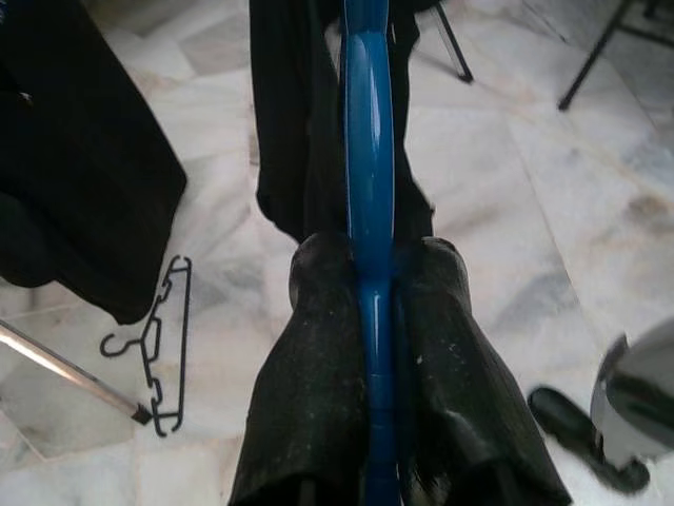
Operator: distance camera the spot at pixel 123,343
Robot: Roughly 32.2 inches.
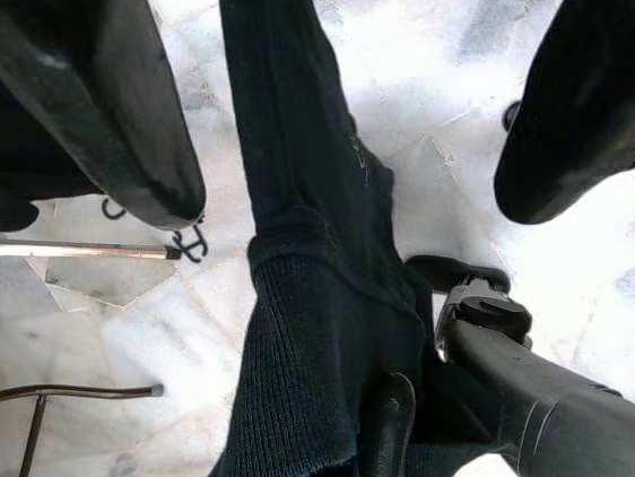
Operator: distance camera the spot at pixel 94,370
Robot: Roughly 38.7 inches.
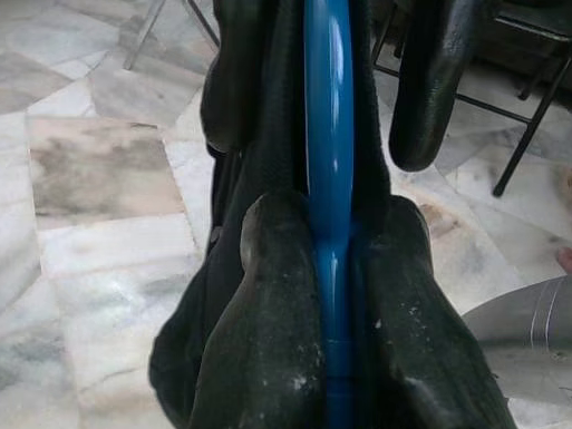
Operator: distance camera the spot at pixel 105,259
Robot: Roughly 35.3 inches.
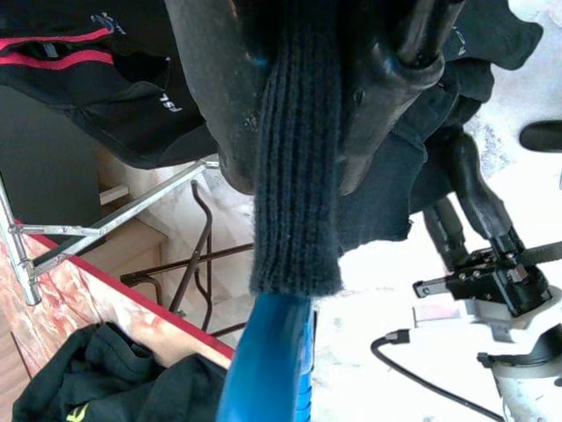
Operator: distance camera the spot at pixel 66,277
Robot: Roughly 25.9 inches.
